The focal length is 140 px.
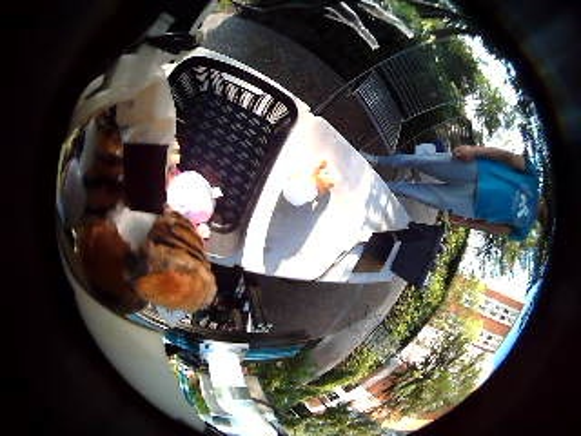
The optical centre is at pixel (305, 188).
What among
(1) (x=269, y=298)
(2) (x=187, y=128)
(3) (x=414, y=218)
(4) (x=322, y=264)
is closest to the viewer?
(2) (x=187, y=128)

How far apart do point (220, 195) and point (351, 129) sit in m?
1.244

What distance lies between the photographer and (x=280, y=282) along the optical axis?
3.522 ft

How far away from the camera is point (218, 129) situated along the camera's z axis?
0.297m

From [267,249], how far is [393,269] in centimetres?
101.7

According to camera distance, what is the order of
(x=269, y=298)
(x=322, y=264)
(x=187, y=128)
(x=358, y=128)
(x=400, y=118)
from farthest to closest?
(x=358, y=128), (x=269, y=298), (x=400, y=118), (x=322, y=264), (x=187, y=128)

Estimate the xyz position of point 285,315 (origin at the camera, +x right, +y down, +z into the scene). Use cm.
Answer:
(-18.1, 121.0, 116.3)

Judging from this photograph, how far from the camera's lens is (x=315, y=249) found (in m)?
0.525

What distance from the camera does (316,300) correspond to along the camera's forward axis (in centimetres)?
130.6

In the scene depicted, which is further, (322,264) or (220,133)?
(322,264)

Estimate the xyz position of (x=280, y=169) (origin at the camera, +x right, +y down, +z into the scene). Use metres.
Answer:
(-0.069, -0.091, 0.405)

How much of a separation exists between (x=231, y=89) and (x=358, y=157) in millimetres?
522

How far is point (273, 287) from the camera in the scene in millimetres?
1050

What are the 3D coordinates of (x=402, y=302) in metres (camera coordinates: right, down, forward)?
(2.716, 2.802, 2.595)

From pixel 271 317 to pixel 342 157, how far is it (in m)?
1.545

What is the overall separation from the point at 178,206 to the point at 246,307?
71.1cm

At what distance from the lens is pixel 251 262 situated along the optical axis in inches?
16.50

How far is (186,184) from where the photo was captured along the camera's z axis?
220mm

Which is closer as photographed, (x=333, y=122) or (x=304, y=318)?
(x=333, y=122)

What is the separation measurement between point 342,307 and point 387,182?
68.71 inches

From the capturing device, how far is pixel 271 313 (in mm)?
1087

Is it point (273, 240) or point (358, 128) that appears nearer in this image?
point (273, 240)

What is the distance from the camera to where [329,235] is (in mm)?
542
